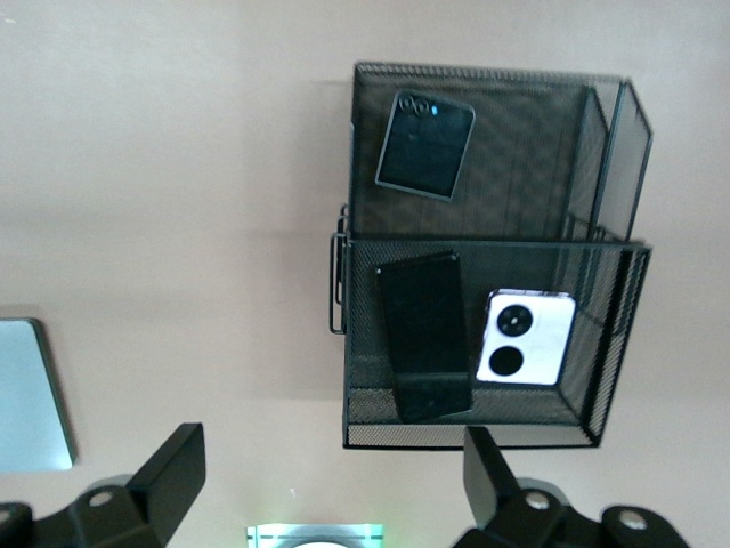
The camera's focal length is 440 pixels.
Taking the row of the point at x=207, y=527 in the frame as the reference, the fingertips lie above it.
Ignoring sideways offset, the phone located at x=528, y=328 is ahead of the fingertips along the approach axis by 0.218 meters.
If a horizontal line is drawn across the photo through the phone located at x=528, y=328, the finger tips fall below it.
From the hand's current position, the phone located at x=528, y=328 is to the right.
